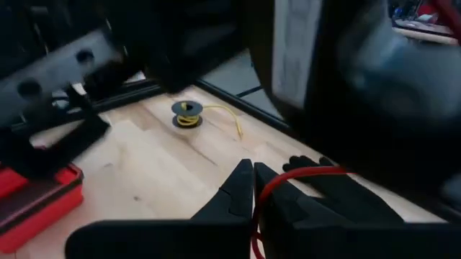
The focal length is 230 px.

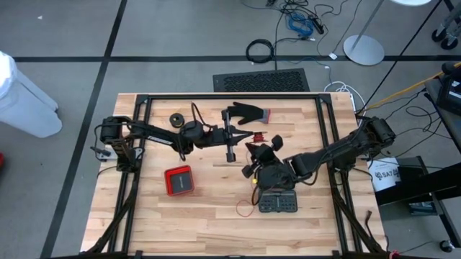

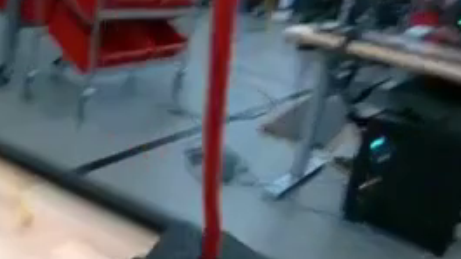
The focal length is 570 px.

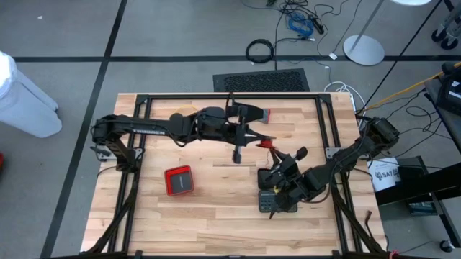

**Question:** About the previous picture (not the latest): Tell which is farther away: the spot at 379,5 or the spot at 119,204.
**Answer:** The spot at 379,5 lies farther out.

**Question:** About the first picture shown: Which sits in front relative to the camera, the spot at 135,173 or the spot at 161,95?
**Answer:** Closer: the spot at 135,173

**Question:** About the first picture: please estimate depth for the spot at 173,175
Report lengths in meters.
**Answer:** 0.391 m, roughly.

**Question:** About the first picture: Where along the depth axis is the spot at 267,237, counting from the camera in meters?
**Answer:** Roughly 0.080 m from the viewpoint.

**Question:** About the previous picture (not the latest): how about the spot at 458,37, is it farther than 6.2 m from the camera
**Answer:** no

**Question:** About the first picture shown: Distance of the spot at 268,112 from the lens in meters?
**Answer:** Estimated at 0.549 m.

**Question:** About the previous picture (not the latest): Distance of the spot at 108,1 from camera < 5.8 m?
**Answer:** yes

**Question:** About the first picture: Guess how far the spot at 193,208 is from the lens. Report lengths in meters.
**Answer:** The depth is 0.341 m.

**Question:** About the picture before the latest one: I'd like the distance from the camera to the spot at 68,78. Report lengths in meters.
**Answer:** Approximately 3.478 m.

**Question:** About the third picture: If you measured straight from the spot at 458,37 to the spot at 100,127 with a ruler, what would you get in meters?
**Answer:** Just about 1.836 m.

